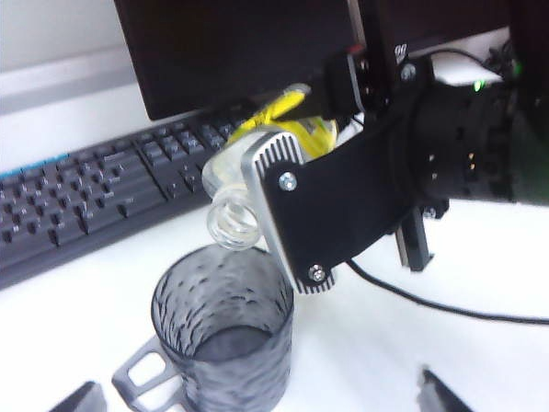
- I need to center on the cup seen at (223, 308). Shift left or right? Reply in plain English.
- Left for the cup seen at (223, 308).
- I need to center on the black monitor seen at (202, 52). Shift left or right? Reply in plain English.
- Left for the black monitor seen at (202, 52).
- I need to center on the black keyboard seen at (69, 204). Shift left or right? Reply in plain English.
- Left for the black keyboard seen at (69, 204).
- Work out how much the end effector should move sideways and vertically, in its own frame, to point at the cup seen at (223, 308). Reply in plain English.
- In gripper coordinates, pointing the fingers straight at the cup seen at (223, 308) calls for a shift of 4.8 centimeters to the left and 12.3 centimeters down.
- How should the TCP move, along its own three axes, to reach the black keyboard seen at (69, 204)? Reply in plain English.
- The gripper should go 20.3 centimeters to the left, 9.2 centimeters down and 27.5 centimeters forward.
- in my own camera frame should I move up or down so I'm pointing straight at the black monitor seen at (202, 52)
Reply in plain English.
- In the picture, up.
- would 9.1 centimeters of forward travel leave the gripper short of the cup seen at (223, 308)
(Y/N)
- Y
